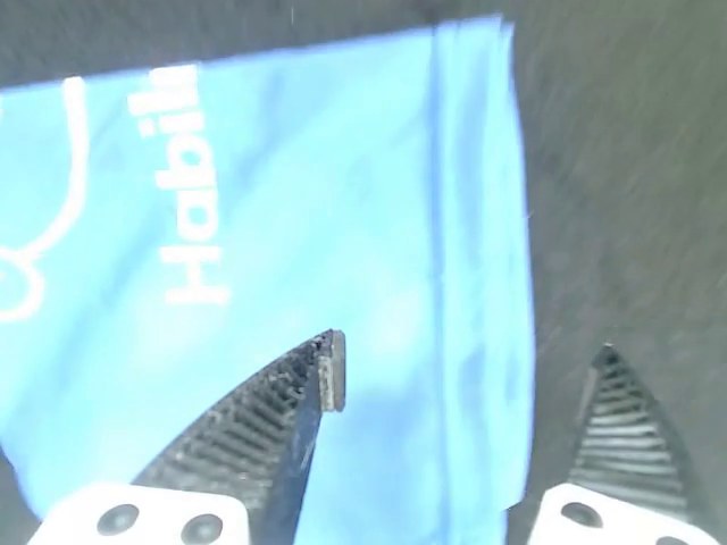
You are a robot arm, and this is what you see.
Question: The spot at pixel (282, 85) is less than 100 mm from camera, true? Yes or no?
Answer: no

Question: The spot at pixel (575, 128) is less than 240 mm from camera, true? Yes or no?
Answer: yes

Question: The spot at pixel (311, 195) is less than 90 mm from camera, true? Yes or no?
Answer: no

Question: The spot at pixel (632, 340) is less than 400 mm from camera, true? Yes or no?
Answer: yes

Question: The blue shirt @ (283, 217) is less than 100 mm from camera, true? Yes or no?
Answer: no

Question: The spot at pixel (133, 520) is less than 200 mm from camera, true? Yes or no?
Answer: yes

